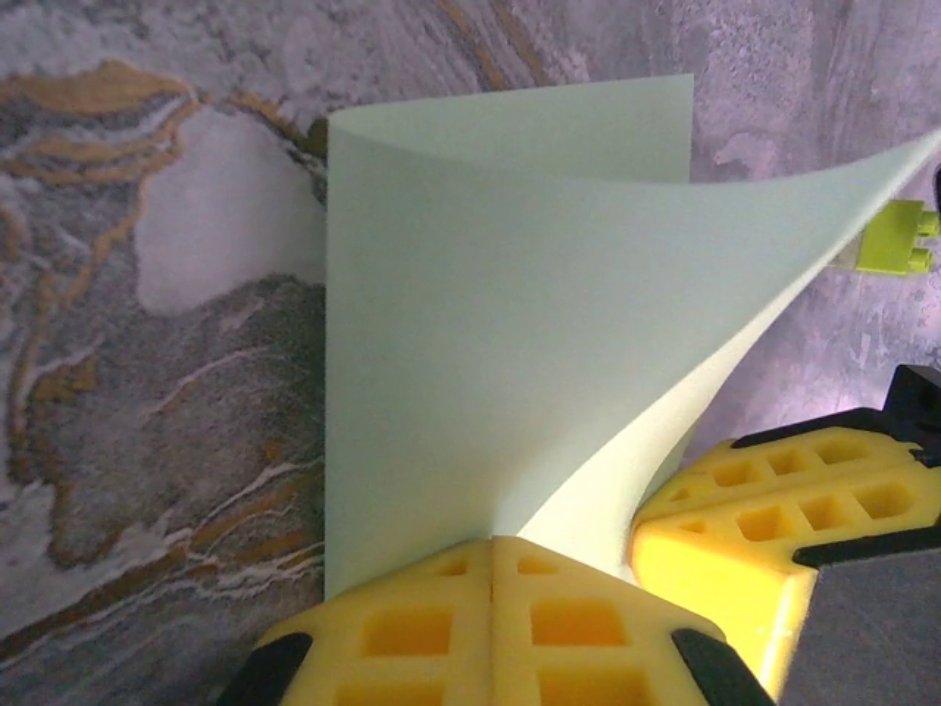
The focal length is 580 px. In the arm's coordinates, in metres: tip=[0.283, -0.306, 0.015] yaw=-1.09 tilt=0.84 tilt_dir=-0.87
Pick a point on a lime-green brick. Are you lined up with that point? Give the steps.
Lime-green brick: pixel (900, 240)
Spot straight below the gripper: (476, 565)
Gap right in the image ≈ 0.253 m
Gap up in the image ≈ 0.036 m
Image right, in the arm's axes = (cos(yaw), sin(yaw)) = (cos(-1.09), sin(-1.09)) = (0.462, -0.887)
Image up, in the arm's axes = (-sin(yaw), cos(yaw)) = (0.887, 0.462)
Move = gap right · image right + gap up · image up = 0.253 · (0.462, -0.887) + 0.036 · (0.887, 0.462) = (0.149, -0.208) m
Goal = tip + move = (0.283, -0.306) + (0.149, -0.208) = (0.432, -0.514) m
Length of the move = √(0.149² + (-0.208)²) = 0.256 m
Lined up (within 0.02 m)? 0.256 ≥ 0.02, so no
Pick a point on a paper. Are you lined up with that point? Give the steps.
Paper: pixel (485, 325)
Spot straight below the gripper: (476, 565)
Gap right in the image ≈ 0.000 m
Gap up in the image ≈ 0.041 m
Image right, in the arm's axes = (cos(yaw), sin(yaw)) = (cos(-1.09), sin(-1.09)) = (0.462, -0.887)
Image up, in the arm's axes = (-sin(yaw), cos(yaw)) = (0.887, 0.462)
Move = gap right · image right + gap up · image up = 0.000 · (0.462, -0.887) + 0.041 · (0.887, 0.462) = (0.036, 0.019) m
Goal = tip + move = (0.283, -0.306) + (0.036, 0.019) = (0.319, -0.287) m
Length of the move = √(0.036² + 0.019²) = 0.041 m
Lined up (within 0.02 m)? 0.041 ≥ 0.02, so no
